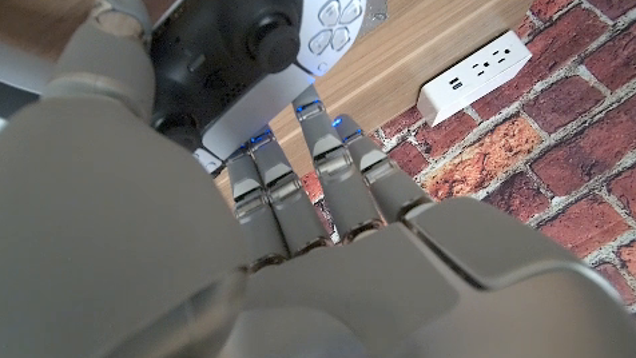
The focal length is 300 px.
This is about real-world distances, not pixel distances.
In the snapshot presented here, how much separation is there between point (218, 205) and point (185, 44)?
6.8 cm

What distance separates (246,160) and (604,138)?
52.2cm

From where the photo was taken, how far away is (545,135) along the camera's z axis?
460 mm

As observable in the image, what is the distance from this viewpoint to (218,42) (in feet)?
0.33

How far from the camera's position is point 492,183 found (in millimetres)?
471

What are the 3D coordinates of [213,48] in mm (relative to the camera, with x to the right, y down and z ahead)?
(-37, -42, 101)

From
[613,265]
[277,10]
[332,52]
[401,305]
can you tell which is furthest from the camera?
[613,265]

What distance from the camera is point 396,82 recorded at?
38.8cm

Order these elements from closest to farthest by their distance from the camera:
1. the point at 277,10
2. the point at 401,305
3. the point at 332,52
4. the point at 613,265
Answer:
the point at 401,305, the point at 277,10, the point at 332,52, the point at 613,265

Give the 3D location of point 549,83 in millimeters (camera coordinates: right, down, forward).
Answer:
(344, -131, 465)

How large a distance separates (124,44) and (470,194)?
0.50 m

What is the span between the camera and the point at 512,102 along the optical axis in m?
0.48

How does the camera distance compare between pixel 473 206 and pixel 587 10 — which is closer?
pixel 473 206

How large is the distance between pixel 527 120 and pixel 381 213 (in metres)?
0.48

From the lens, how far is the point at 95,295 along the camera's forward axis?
0.130ft

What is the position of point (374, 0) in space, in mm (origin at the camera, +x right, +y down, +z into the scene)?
(44, -129, 235)

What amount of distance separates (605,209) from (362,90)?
363 mm

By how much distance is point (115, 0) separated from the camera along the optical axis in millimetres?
83

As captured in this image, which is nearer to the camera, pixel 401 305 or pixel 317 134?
pixel 401 305

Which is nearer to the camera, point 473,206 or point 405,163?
point 473,206

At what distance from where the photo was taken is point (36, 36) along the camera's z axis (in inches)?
5.32

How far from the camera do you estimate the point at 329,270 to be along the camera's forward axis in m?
0.07

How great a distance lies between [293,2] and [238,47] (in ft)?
0.07
